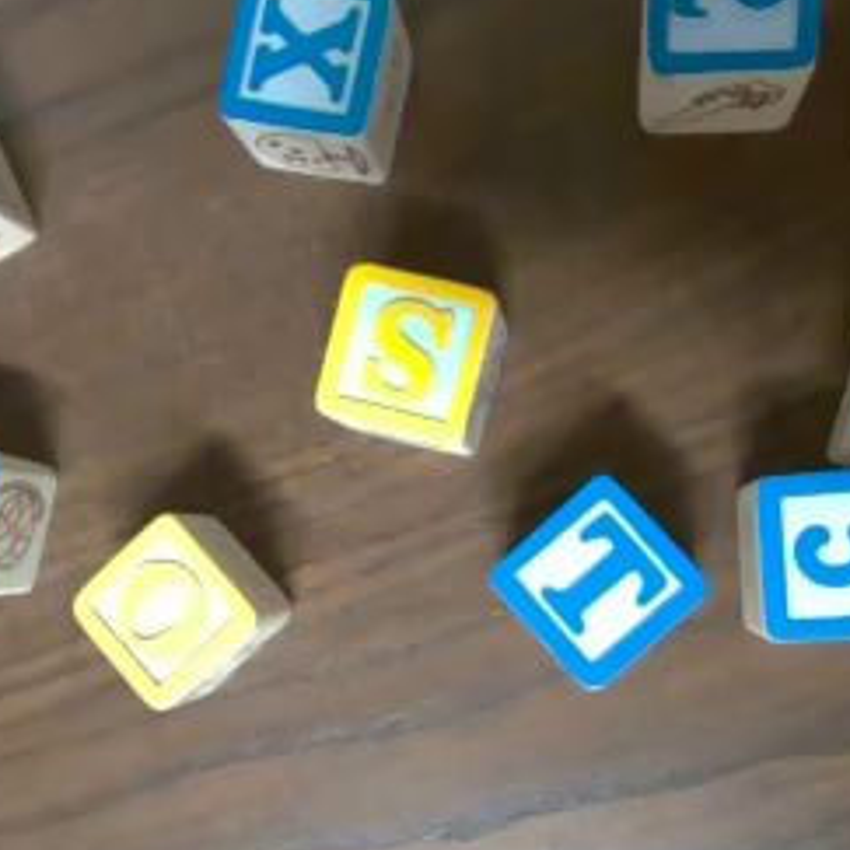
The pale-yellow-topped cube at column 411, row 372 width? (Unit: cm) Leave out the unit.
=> 3.2
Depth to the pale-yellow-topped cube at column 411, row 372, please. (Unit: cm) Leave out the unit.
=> 21.7
